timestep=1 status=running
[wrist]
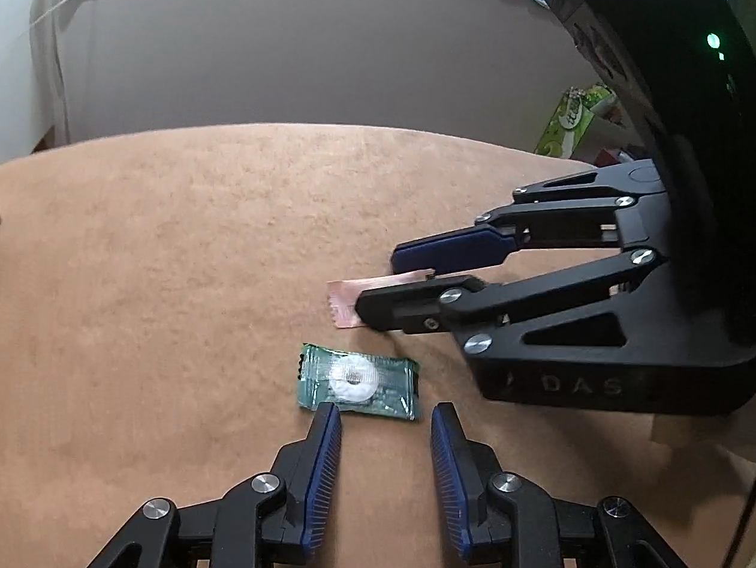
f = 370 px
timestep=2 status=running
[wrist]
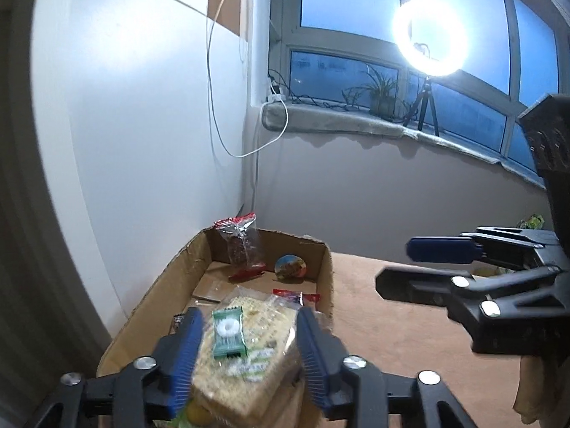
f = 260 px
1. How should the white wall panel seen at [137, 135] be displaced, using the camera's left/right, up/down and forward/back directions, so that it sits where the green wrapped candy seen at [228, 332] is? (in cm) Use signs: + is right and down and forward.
10.9, 18.9, -5.9
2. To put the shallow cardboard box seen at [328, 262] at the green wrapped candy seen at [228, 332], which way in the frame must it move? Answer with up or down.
down
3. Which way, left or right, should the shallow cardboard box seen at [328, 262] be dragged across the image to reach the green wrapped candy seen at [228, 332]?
left
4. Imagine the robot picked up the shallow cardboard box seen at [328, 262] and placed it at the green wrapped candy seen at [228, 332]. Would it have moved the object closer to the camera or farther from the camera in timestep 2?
closer
